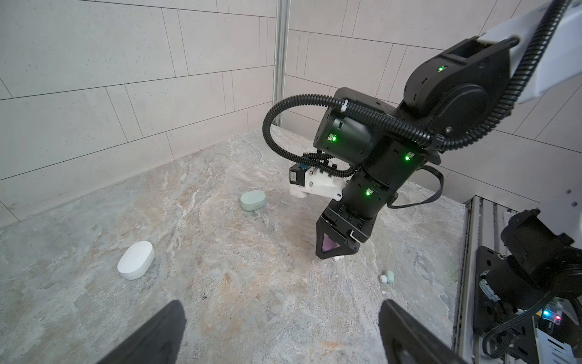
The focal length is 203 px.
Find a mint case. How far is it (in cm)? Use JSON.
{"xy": [254, 201], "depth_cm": 45.9}
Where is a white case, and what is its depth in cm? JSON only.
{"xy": [135, 259], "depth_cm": 32.2}
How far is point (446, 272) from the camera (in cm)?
38.8
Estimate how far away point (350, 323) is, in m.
0.296
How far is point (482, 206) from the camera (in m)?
0.538
